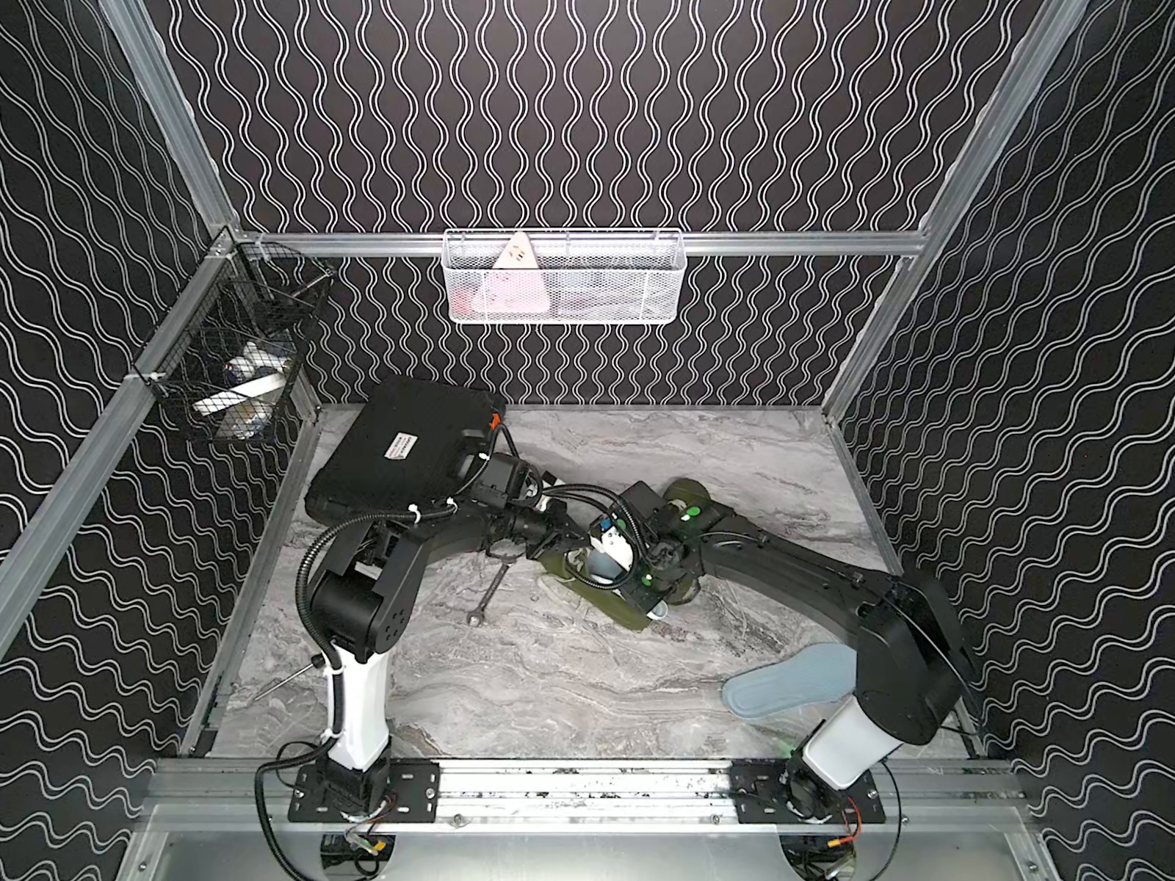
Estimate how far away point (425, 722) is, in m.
0.824
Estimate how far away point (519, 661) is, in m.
0.880
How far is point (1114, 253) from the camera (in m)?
0.632
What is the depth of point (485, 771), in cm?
78.9
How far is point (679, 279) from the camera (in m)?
0.893
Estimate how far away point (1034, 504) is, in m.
0.742
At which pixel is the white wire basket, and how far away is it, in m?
(581, 277), 1.302 m
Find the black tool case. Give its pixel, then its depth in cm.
(399, 457), 104.8 cm
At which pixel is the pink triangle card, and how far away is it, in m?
(515, 283), 0.880 m
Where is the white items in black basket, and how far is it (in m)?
(255, 374), 0.868 m
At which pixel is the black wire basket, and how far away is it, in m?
(228, 352), 0.962 m
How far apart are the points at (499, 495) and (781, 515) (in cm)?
58.0
